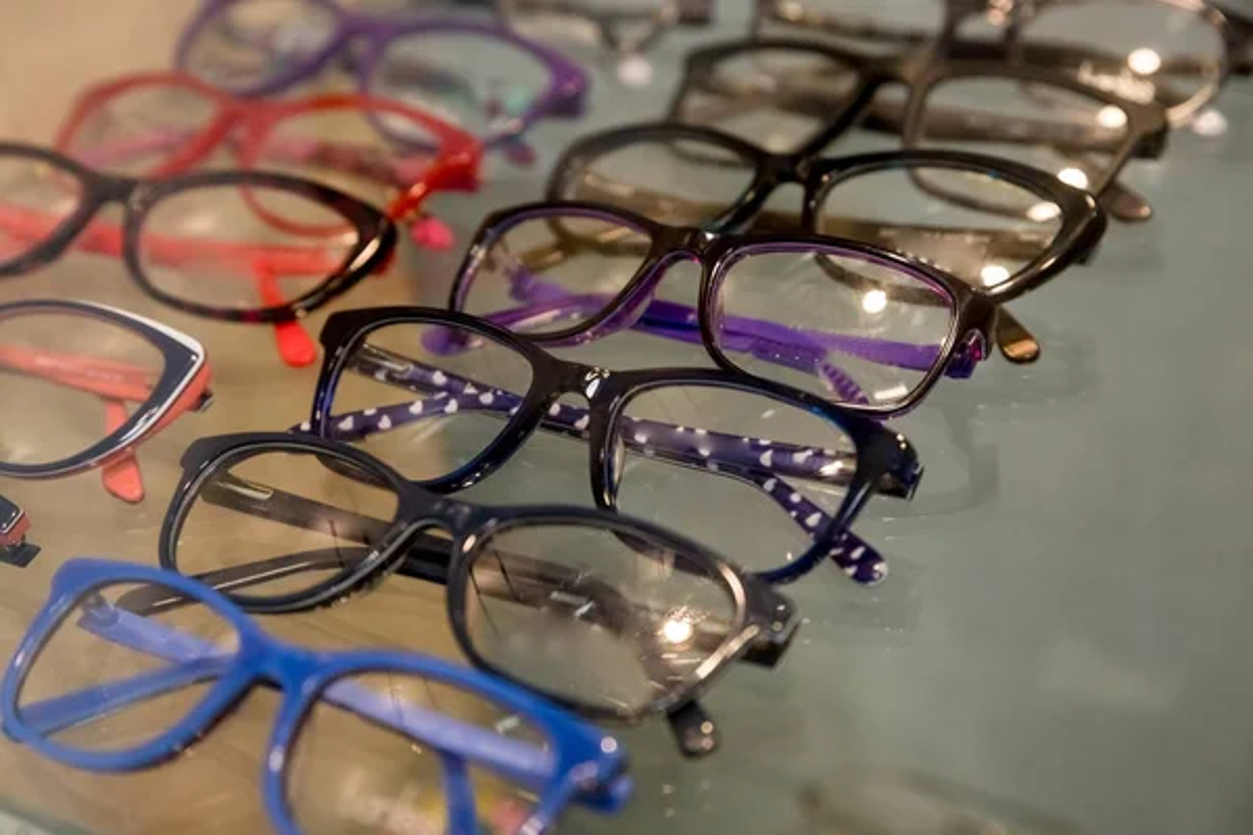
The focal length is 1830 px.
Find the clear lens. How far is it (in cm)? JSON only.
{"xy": [596, 614], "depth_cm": 36.6}
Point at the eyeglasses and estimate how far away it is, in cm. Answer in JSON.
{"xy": [489, 564], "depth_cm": 36.8}
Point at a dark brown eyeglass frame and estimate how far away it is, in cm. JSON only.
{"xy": [832, 176], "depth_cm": 45.8}
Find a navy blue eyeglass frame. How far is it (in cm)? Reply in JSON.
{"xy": [447, 564], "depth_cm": 37.2}
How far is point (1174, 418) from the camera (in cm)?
41.6
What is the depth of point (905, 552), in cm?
38.8
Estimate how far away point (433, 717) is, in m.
0.34
